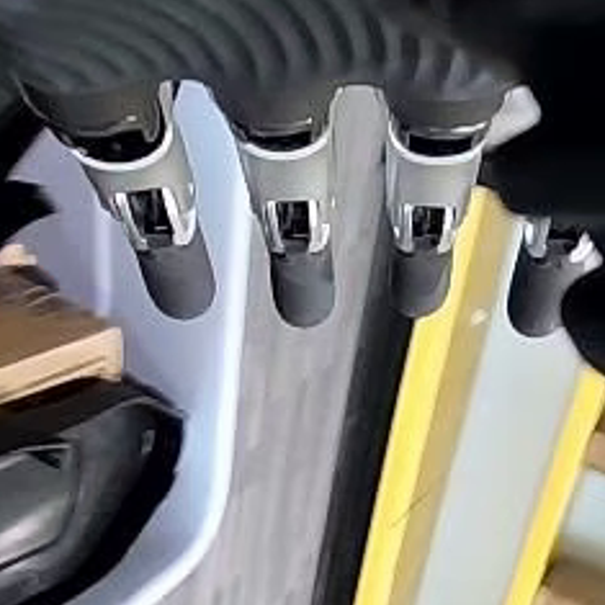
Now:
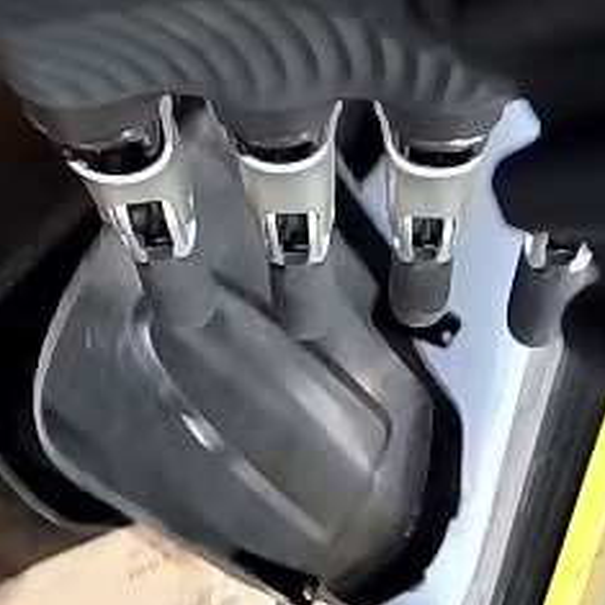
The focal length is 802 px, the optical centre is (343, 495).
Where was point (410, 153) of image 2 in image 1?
on the gripper
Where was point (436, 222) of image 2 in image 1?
on the gripper
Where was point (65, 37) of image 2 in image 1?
on the gripper
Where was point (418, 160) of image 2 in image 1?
on the gripper
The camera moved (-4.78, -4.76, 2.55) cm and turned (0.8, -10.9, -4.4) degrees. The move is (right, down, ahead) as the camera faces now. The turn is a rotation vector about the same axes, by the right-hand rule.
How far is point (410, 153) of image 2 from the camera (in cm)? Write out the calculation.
Match in image 1: it moves with the camera, so can't triangulate
Depth by eye ≈ 14.0 cm
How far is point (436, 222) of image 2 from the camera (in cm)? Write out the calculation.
Match in image 1: it moves with the camera, so can't triangulate
Depth by eye ≈ 15.7 cm
